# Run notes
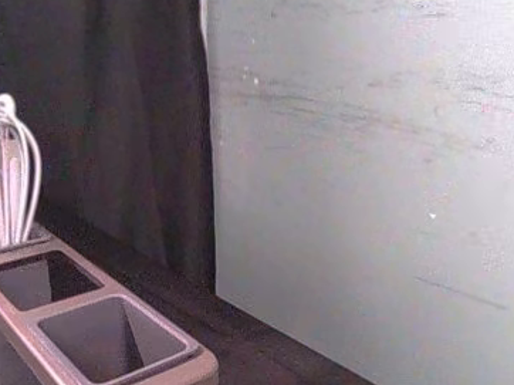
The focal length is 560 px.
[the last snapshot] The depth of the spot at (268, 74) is 88 cm.
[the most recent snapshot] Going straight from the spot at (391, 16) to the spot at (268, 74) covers 22 cm.
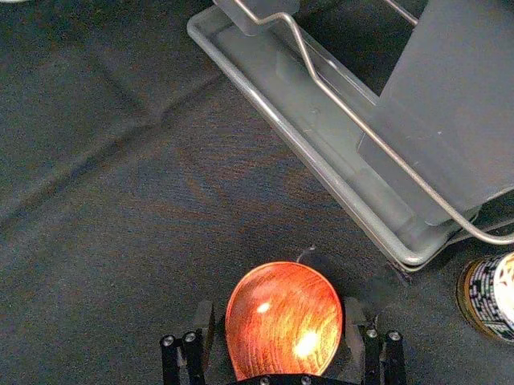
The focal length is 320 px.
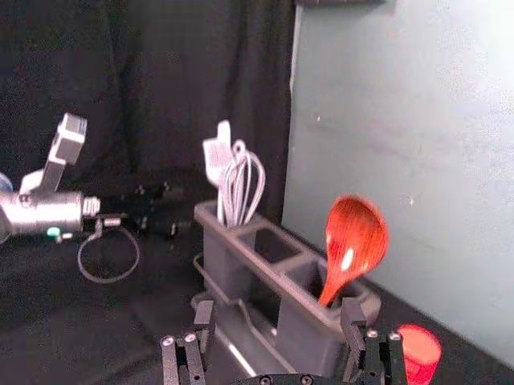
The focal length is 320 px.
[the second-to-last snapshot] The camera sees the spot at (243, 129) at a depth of 23 cm.
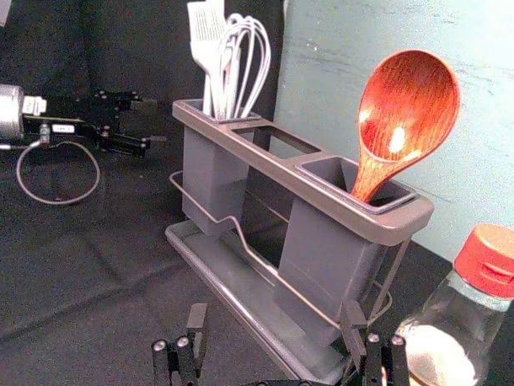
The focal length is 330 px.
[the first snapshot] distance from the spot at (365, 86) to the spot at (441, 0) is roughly 13 cm
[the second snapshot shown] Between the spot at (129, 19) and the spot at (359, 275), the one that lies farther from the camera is the spot at (129, 19).
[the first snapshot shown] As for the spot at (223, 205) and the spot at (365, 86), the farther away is the spot at (223, 205).
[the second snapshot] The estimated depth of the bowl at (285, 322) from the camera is 17 cm.
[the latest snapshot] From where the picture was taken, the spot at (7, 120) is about 33 cm away.
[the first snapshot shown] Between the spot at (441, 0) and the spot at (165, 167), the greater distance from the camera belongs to the spot at (165, 167).
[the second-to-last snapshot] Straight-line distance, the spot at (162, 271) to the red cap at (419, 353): 41 cm.
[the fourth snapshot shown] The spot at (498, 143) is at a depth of 61 cm.
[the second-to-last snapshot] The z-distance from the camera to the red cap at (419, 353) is 21 cm.
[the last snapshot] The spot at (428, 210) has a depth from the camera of 19 cm.
